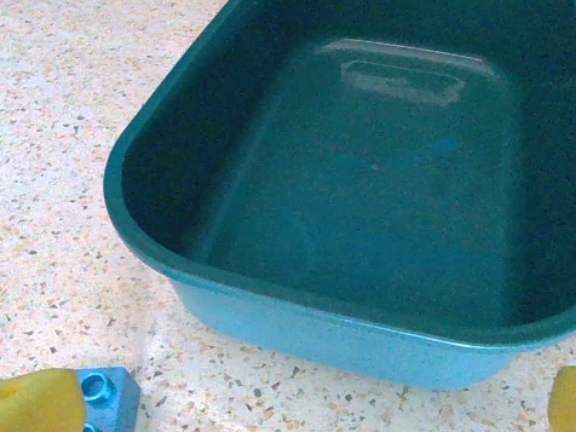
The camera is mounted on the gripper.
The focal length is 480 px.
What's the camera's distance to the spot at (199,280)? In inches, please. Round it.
5 in.
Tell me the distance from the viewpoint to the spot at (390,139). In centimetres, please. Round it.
25 cm.
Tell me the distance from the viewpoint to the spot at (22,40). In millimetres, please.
336 mm.
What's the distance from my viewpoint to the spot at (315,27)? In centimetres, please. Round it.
30 cm.
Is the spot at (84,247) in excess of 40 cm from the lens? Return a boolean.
False
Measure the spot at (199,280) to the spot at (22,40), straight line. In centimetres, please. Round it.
30 cm.
